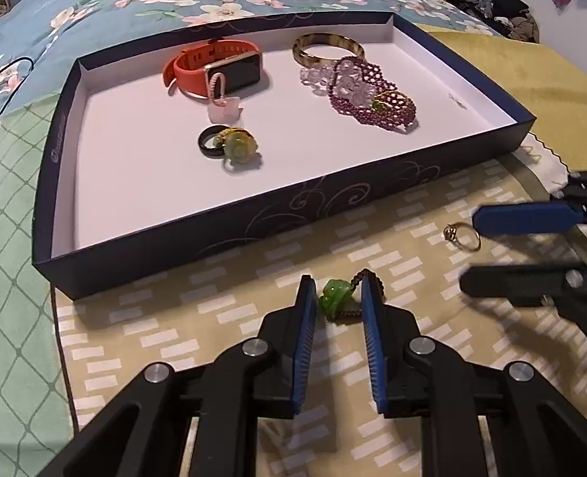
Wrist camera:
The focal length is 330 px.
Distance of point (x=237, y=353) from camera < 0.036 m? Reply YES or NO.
NO.
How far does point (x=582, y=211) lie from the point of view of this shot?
That's 11.4 cm.
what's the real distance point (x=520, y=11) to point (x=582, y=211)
Straight line: 174.5 cm.
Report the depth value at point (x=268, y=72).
Around 22.3 cm.
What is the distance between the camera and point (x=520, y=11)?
Roughly 103.6 cm.
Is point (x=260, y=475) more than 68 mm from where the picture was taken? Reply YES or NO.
YES.
